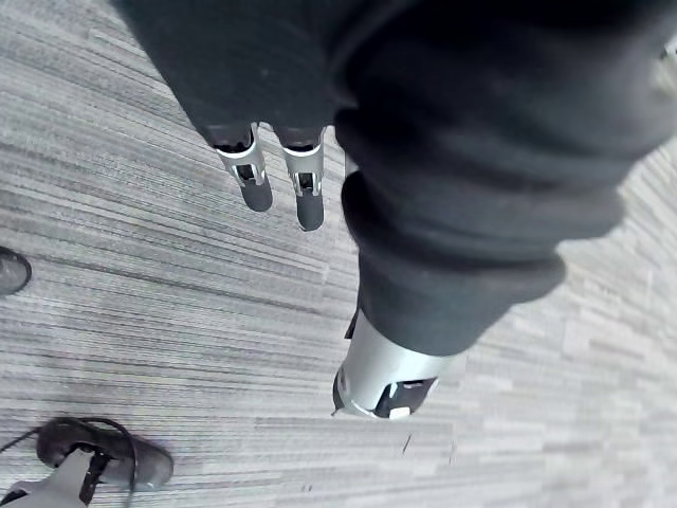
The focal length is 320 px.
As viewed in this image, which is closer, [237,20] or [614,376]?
[237,20]

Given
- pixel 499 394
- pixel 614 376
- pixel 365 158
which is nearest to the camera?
pixel 365 158

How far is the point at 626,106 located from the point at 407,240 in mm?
45

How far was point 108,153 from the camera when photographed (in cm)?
44.3

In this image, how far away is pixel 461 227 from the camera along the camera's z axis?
0.068m

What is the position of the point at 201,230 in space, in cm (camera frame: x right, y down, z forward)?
(-22.7, -5.2, 49.8)

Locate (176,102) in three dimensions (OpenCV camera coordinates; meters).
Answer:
(-0.252, -0.238, 0.473)

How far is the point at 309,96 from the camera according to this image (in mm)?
83

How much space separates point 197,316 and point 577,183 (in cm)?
53.1

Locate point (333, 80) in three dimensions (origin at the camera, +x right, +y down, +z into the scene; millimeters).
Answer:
(-3, -40, 71)

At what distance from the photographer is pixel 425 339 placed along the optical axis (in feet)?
0.327

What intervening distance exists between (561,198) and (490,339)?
2.851 ft

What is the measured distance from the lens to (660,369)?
1.376m

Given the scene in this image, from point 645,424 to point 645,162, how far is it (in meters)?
1.073

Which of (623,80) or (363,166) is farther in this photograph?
(363,166)

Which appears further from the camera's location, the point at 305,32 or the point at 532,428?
the point at 532,428

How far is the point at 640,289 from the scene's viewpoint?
4.134ft

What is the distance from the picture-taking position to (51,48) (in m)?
0.405

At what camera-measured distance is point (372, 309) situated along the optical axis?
10.1 centimetres

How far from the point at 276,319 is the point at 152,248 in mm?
220

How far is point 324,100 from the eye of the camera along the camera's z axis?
8.3 cm

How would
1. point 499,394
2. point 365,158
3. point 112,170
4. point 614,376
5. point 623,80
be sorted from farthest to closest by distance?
point 614,376, point 499,394, point 112,170, point 365,158, point 623,80

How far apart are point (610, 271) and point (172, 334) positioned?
1.367 meters
